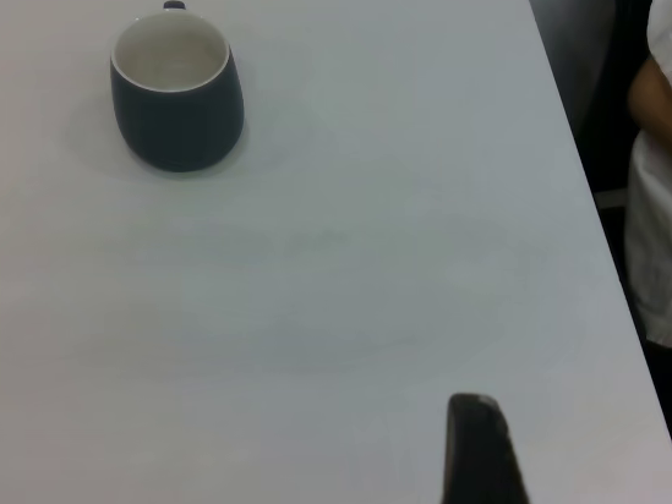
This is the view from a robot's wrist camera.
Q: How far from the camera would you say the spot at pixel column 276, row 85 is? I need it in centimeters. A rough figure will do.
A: I'd say 62 centimeters.
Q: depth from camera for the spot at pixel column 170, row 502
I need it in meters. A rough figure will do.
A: Its depth is about 0.45 meters.
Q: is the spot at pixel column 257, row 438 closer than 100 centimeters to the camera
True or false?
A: true
